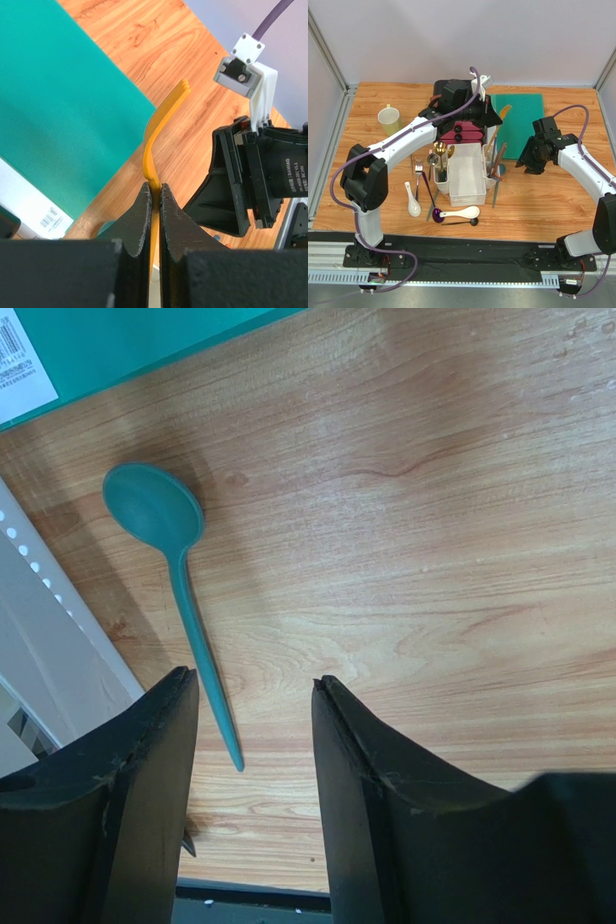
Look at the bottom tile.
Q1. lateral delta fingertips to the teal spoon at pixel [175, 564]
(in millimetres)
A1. 34 millimeters to the left.

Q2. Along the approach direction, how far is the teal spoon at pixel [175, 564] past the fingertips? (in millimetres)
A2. ~87 millimeters.

